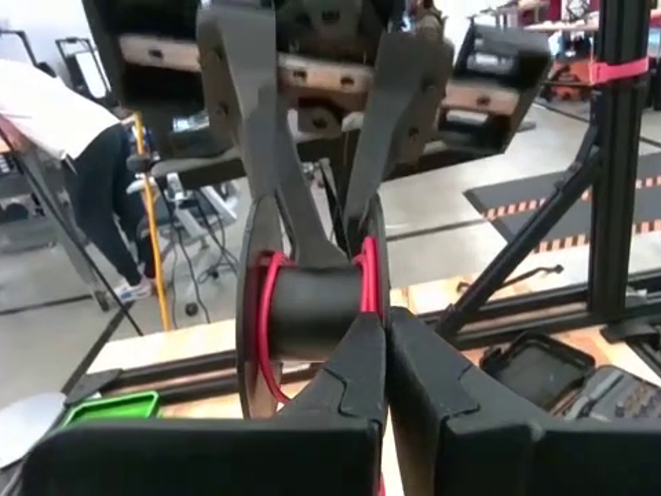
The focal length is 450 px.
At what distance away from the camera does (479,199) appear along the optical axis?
281.9 centimetres

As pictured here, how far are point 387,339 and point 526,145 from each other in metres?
3.975

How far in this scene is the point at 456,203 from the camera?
2.843 metres

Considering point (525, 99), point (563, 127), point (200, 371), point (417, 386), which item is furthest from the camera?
point (563, 127)

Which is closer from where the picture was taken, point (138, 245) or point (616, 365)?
point (616, 365)

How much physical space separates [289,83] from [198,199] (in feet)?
7.062

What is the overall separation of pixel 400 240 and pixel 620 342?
200.5cm

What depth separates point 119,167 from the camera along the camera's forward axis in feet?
7.176

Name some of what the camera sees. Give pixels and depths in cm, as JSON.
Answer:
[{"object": "reel", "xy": [311, 316], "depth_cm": 11.9}]

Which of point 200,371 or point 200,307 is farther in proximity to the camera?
point 200,307

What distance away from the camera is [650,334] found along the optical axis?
20.90 inches

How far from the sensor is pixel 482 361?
1.739 feet

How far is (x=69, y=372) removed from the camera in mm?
2006

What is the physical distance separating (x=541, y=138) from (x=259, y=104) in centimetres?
406.0

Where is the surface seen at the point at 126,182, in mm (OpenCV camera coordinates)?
(-989, -316, 2189)

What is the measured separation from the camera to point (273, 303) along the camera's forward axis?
0.121 m

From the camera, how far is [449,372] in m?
0.070

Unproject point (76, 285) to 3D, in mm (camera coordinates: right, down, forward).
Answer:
(-1591, 238, 2831)
